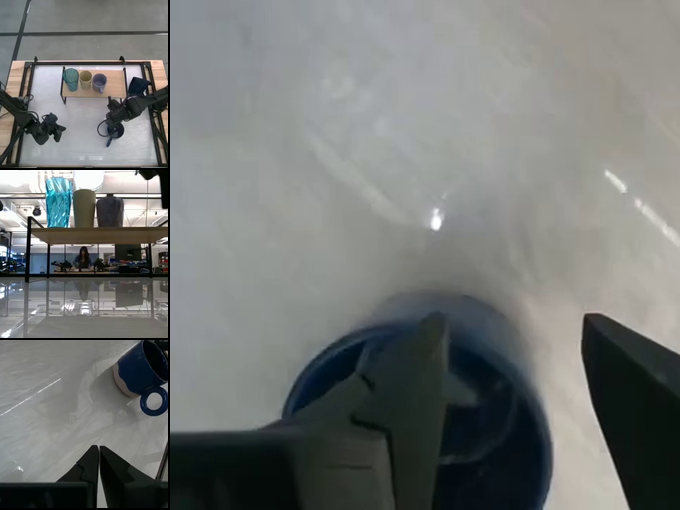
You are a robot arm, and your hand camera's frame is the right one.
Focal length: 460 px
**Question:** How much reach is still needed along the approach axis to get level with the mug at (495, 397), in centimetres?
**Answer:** Approximately 9.5 centimetres.

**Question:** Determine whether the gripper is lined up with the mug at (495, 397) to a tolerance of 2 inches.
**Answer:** no

